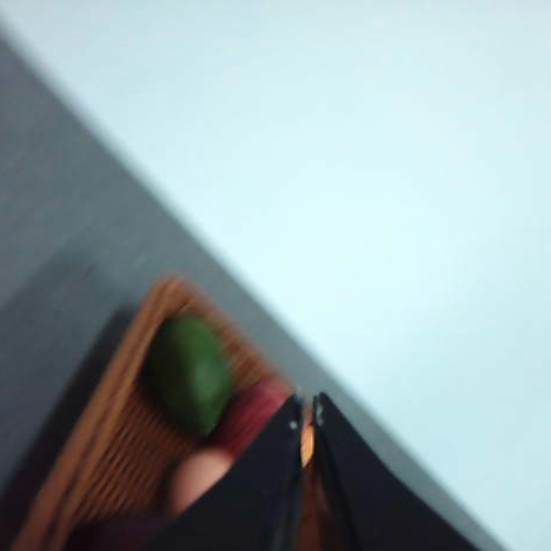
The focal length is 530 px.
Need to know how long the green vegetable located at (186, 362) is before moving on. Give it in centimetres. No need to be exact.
8 cm
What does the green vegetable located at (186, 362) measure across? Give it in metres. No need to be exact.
0.05 m
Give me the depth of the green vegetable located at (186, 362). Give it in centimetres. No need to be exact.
37 cm
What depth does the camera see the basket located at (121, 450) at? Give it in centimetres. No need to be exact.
32 cm
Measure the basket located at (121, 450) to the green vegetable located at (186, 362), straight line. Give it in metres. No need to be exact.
0.07 m
